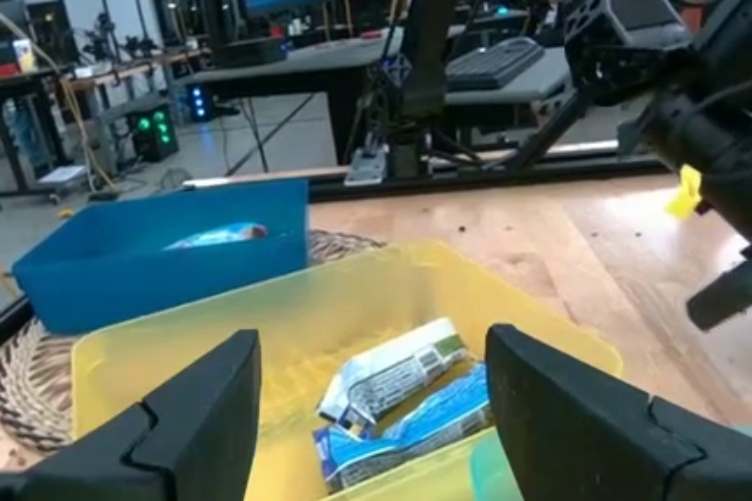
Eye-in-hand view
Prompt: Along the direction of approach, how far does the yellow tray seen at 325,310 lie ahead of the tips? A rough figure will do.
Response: ~11 in

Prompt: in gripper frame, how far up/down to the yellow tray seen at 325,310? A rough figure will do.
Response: 5 in down

